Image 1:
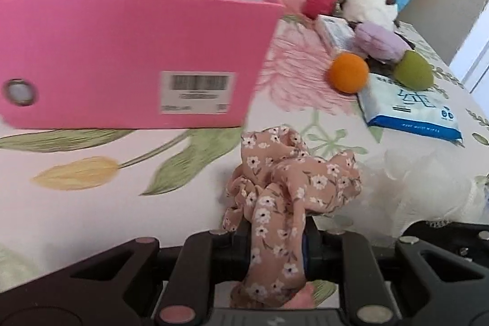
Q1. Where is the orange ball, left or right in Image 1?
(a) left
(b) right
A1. (b)

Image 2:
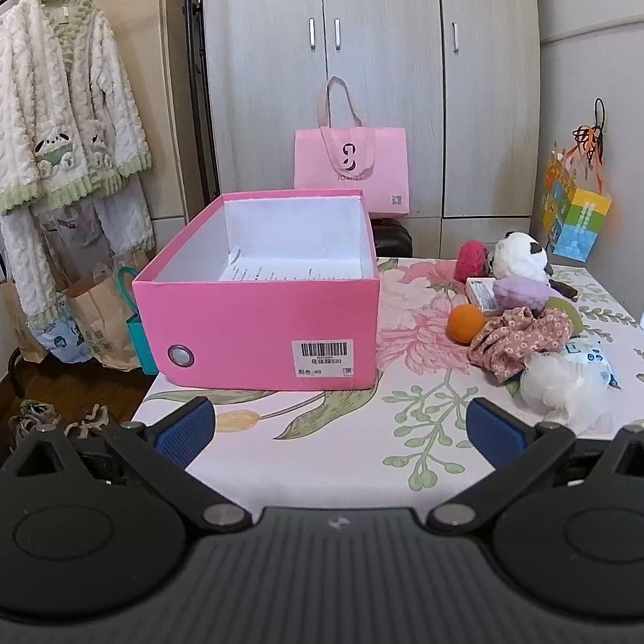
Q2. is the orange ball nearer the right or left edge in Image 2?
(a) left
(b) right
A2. (b)

